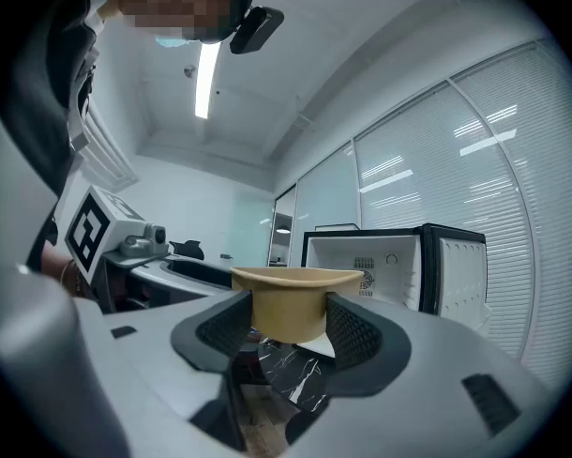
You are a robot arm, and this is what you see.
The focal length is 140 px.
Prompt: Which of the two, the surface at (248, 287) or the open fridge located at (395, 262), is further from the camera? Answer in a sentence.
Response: I think the open fridge located at (395, 262).

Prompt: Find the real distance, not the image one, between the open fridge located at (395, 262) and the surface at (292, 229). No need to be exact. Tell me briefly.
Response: Somewhere around 1.6 m.

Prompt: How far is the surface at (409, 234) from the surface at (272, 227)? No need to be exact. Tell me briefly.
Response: 2.6 m

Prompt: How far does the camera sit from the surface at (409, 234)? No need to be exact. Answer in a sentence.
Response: That's 0.3 m.

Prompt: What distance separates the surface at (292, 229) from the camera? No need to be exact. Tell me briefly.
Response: Close to 2.1 m.

